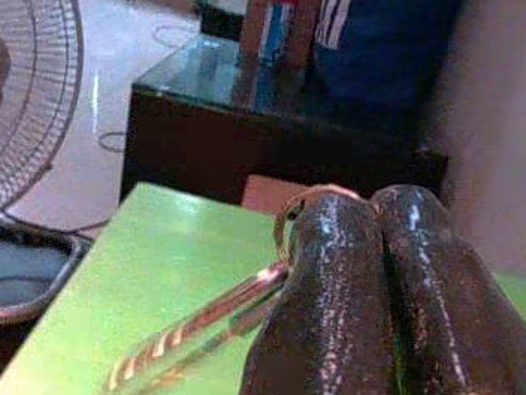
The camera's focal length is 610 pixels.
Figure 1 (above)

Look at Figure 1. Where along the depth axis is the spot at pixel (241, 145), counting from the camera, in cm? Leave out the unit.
95.1
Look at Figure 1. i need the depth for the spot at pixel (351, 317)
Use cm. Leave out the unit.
6.5
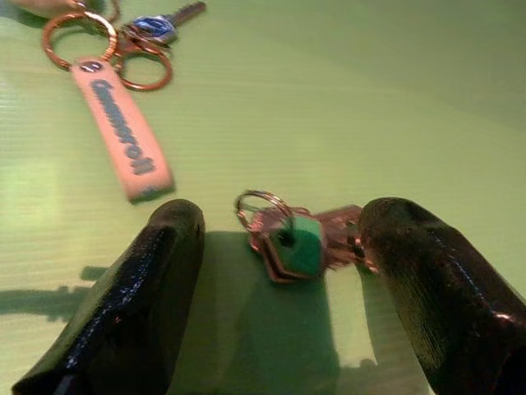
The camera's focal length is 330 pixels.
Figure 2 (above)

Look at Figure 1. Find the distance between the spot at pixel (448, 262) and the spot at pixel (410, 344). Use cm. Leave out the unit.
1.3
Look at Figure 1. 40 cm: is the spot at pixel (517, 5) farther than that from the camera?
Yes.
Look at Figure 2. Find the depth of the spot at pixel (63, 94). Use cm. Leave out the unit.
12.7
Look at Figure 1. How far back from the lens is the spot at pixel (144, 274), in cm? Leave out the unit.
50.9
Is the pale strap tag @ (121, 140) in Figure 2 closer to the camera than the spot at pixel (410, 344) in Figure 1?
No.
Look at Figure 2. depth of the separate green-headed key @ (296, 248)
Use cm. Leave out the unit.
10.2
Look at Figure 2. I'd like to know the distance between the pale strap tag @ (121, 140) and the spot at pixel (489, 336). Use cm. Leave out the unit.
10.6
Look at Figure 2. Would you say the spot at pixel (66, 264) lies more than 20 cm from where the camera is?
No.
